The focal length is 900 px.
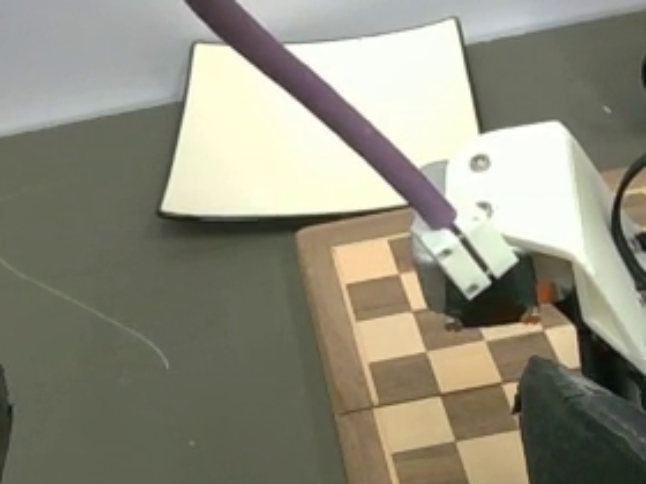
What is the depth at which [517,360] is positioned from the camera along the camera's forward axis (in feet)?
1.506

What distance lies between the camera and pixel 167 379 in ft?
1.653

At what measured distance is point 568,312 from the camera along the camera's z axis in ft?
0.825

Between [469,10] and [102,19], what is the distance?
29.6 cm

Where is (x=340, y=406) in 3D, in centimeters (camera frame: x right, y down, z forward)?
(0.8, 8.2, 44.8)

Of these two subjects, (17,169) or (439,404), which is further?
(17,169)

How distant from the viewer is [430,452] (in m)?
0.423

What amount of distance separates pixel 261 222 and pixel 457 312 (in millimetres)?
359

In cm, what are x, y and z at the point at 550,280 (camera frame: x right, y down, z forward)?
(5.8, 1.0, 23.9)

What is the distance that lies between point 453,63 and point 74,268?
1.027 ft

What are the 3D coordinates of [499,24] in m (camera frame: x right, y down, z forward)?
(0.142, -0.177, 0.750)

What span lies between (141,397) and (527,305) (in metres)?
0.306

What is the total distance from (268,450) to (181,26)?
15.09 inches

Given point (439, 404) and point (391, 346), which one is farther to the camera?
point (391, 346)

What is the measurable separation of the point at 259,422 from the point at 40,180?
289 mm

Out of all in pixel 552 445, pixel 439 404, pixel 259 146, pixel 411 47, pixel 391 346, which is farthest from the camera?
pixel 411 47

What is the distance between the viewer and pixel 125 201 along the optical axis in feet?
2.055

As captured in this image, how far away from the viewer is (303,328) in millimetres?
522

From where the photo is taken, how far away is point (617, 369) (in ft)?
0.842

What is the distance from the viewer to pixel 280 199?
23.07 inches

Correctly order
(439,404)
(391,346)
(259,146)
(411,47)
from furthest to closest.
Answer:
(411,47)
(259,146)
(391,346)
(439,404)

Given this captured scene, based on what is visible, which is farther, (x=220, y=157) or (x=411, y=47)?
(x=411, y=47)

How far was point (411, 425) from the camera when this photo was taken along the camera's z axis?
0.435 metres
